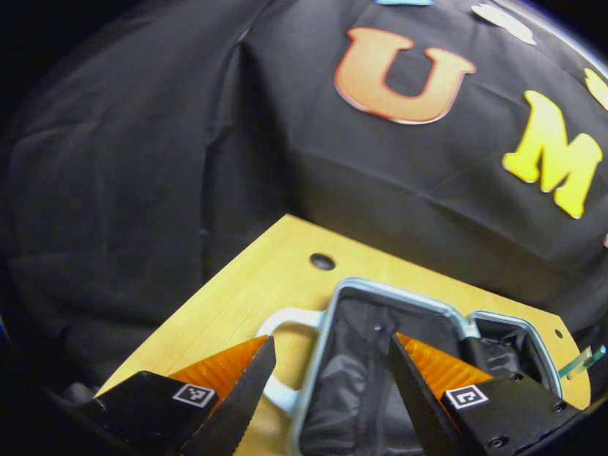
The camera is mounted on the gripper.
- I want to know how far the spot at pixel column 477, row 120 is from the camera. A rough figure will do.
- I'd estimate 15 inches.
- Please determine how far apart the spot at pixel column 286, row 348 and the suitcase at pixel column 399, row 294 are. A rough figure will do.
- The distance is about 7 inches.
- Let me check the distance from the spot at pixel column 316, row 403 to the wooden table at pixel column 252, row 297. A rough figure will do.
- They're about 7 inches apart.
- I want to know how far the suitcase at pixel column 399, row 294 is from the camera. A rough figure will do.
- 12 inches.
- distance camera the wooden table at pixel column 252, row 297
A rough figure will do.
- 11 inches.
